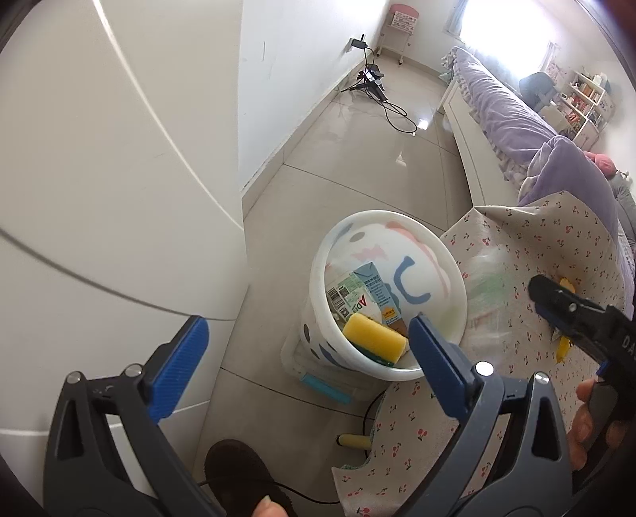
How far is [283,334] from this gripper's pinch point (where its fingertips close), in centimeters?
38.6

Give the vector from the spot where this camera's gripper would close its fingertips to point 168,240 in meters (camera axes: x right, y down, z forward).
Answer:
(-0.097, -0.042, 0.021)

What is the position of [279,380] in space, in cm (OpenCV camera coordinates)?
(-5.7, 25.9, 43.5)

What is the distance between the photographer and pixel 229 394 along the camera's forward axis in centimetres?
40.2

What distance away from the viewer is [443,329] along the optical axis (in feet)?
0.809

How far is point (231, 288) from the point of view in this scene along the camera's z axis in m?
0.371

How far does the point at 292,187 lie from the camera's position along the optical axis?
2.281 ft

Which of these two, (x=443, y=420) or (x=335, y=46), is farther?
(x=335, y=46)

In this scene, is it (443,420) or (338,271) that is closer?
(443,420)

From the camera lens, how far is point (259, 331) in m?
0.479

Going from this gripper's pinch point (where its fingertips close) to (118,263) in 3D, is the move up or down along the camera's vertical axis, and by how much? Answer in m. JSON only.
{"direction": "up", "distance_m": 0.028}

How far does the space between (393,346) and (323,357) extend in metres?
0.135

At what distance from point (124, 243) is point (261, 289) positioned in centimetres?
43.3

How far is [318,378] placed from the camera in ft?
1.111

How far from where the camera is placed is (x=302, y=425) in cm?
39.4

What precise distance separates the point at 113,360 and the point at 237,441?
1.248 feet

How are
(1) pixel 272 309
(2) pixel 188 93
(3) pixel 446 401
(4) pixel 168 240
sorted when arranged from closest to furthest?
1. (3) pixel 446 401
2. (2) pixel 188 93
3. (4) pixel 168 240
4. (1) pixel 272 309

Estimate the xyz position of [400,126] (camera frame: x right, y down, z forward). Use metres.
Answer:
(0.464, -0.618, 1.047)

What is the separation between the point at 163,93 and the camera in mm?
89

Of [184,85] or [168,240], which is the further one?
[168,240]

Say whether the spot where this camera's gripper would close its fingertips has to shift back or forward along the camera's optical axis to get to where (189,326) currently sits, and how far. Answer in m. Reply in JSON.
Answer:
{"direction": "back", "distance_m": 0.040}

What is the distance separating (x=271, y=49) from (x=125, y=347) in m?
0.503

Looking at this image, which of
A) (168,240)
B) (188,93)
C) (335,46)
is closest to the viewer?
(188,93)

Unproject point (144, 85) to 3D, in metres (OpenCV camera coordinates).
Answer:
(-0.075, -0.076, 0.074)

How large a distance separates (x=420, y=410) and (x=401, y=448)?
4.8 centimetres

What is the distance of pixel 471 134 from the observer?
2.780ft

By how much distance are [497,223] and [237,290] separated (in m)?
0.458
